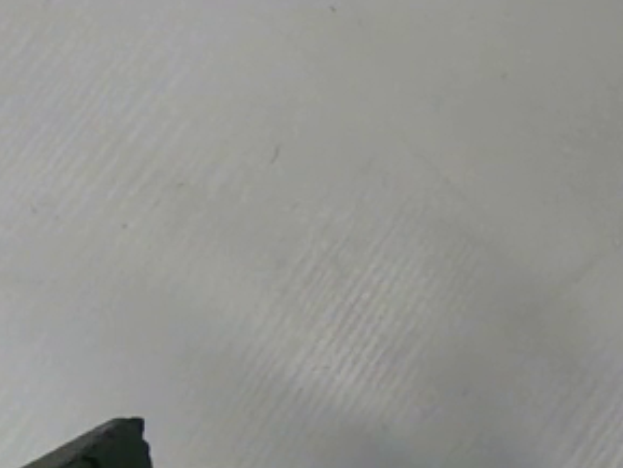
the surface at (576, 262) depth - 12 in
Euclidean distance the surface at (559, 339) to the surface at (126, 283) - 6 in
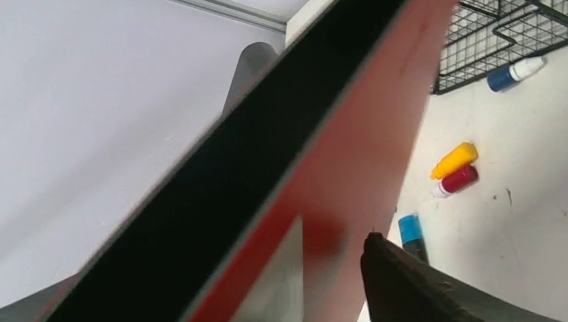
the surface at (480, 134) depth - 19 in
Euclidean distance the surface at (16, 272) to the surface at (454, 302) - 37 in
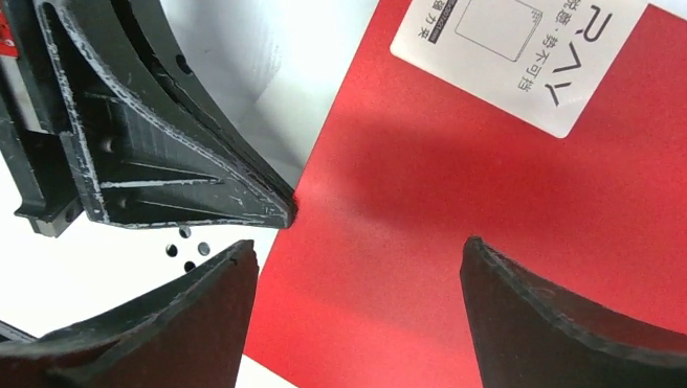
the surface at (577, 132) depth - 7 in
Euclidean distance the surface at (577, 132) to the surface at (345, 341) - 6 in
